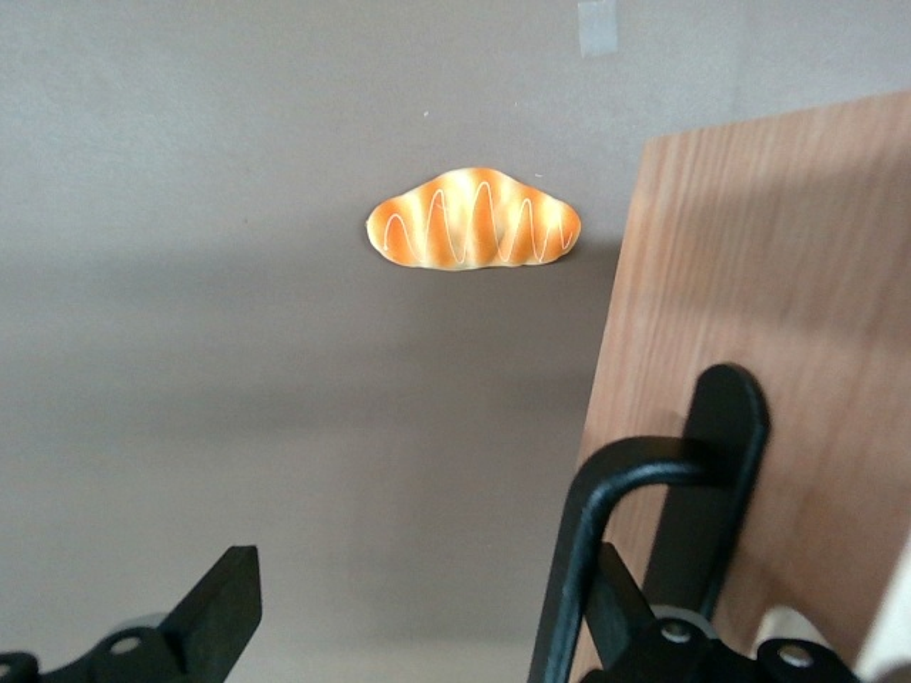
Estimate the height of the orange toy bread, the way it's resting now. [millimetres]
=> 38 millimetres.
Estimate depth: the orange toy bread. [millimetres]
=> 330 millimetres.
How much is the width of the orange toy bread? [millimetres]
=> 60 millimetres.
